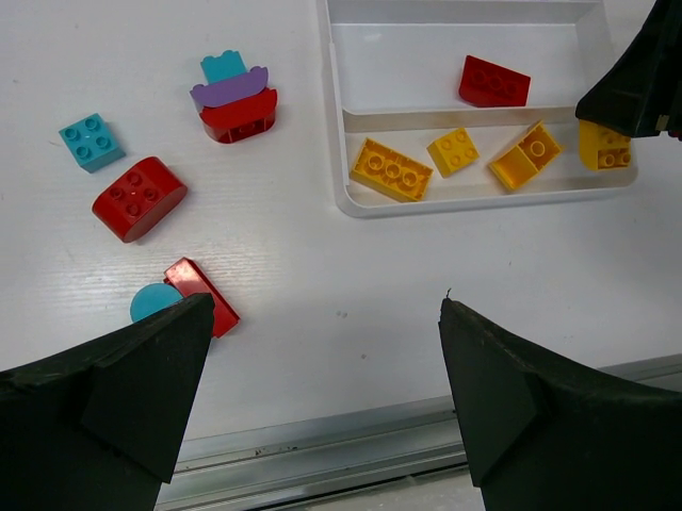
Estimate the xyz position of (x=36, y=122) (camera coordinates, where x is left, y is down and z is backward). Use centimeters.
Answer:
(23.9, -10.7, -32.5)

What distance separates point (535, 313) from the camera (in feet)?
1.272

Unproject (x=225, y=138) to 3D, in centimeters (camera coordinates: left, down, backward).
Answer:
(9.5, -9.9, -34.1)

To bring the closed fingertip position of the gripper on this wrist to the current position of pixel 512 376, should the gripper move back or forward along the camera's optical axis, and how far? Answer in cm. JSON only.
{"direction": "back", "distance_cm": 6.3}

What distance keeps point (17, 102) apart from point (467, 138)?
1.199 feet

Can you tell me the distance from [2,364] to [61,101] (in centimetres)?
20.7

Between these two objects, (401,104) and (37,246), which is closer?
(37,246)

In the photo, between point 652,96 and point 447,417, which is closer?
point 652,96

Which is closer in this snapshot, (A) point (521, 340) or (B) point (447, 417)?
(A) point (521, 340)

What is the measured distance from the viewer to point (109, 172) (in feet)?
1.085

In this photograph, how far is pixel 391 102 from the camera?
0.374 meters

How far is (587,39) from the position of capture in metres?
0.405

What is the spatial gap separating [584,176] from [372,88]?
22.4cm

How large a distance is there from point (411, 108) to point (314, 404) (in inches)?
10.73

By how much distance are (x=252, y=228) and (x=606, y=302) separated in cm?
34.3

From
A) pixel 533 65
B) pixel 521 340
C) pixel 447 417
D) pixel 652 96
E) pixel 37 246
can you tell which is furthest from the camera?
pixel 533 65

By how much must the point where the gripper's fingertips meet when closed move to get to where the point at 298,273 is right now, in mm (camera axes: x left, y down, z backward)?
(29, -5, -203)

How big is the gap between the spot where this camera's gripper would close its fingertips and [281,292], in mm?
204

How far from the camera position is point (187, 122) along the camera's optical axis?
34.5 cm

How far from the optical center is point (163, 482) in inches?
4.45

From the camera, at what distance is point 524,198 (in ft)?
1.213

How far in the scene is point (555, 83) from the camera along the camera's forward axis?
1.333 feet

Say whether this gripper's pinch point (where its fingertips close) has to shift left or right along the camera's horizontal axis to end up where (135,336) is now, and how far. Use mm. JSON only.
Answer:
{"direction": "left", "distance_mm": 44}

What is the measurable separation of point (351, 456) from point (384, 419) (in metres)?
0.041

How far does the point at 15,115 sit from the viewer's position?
1.059 ft

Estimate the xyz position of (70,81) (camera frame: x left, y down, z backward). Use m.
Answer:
(0.217, -0.143, -0.332)

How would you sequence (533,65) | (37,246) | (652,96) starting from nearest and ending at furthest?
(652,96) < (37,246) < (533,65)
